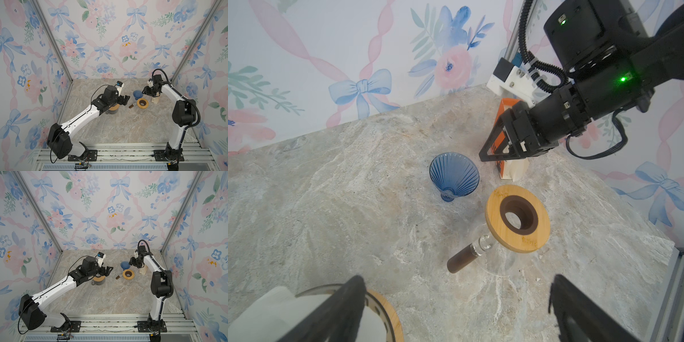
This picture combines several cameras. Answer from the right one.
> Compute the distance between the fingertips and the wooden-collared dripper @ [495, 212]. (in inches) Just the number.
7.7
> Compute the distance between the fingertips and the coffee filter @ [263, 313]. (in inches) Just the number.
5.6
